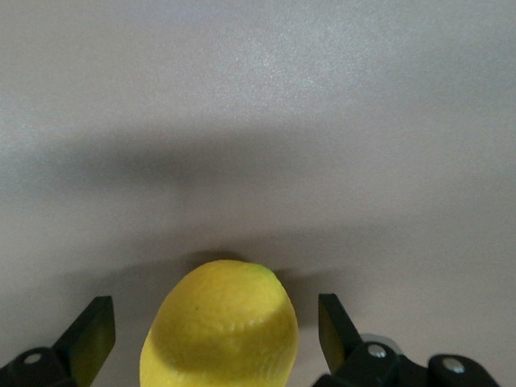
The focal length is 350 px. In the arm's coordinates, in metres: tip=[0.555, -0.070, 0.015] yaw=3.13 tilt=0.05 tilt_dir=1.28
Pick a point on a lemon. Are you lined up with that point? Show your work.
Lemon: pixel (224, 328)
Going straight down, the gripper lands at: (217, 300)
Offset right in the picture ≈ 0.005 m
Offset up in the picture ≈ 0.004 m
Picture right, in the arm's axes = (cos(yaw), sin(yaw)) = (cos(3.13), sin(3.13)) = (-1.000, 0.012)
Picture up, in the arm's axes = (-sin(yaw), cos(yaw)) = (-0.012, -1.000)
Move = offset right * picture right + offset up * picture up = 0.005 * (-1.000, 0.012) + 0.004 * (-0.012, -1.000) = (-0.005, -0.004) m
Target = tip + move = (0.555, -0.070) + (-0.005, -0.004) = (0.550, -0.074) m
Length of the move = sqrt((-0.005)^2 + (-0.004)^2) = 0.006 m
Lined up (within 0.02 m)? 0.006 < 0.02, so yes
